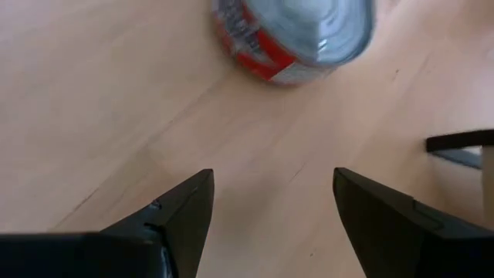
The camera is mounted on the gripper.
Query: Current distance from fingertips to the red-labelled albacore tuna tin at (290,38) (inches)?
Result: 2.5 inches, roughly.
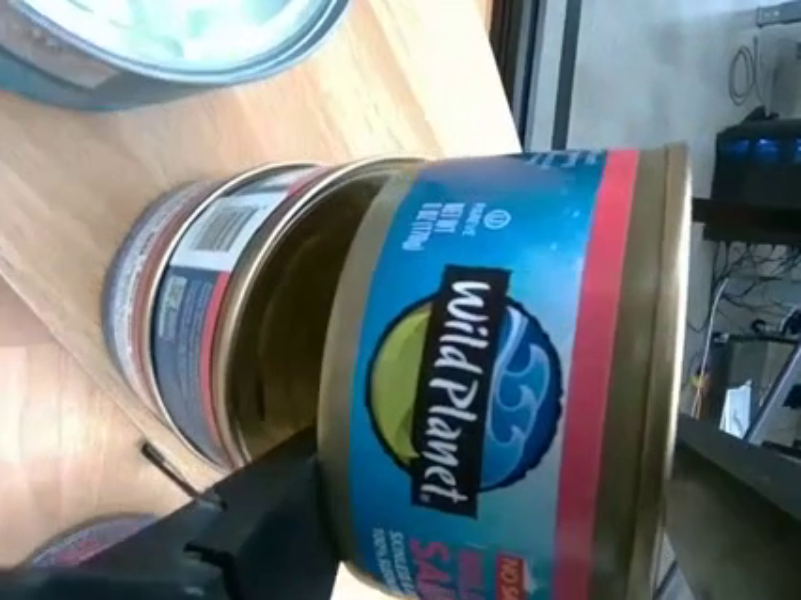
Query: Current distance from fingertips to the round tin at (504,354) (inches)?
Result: 1.4 inches, roughly.
